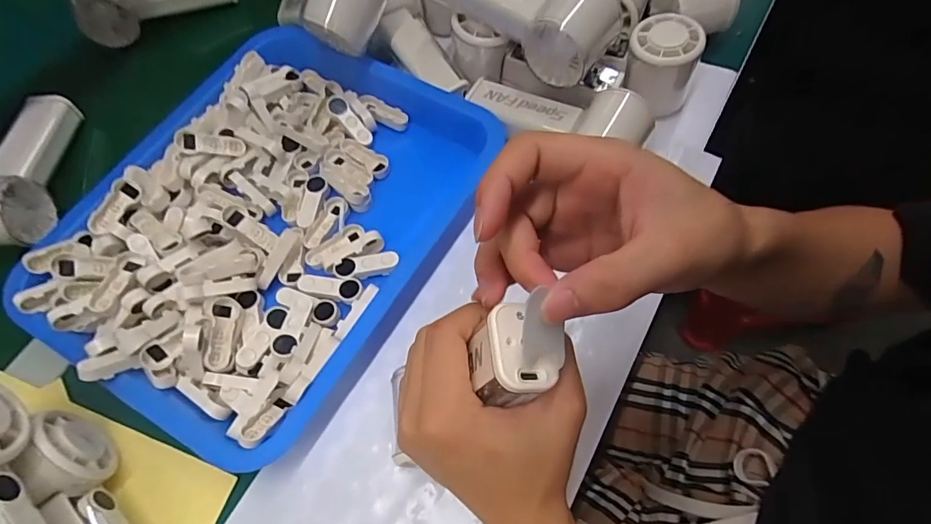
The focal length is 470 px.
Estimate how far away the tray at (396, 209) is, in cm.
36.9
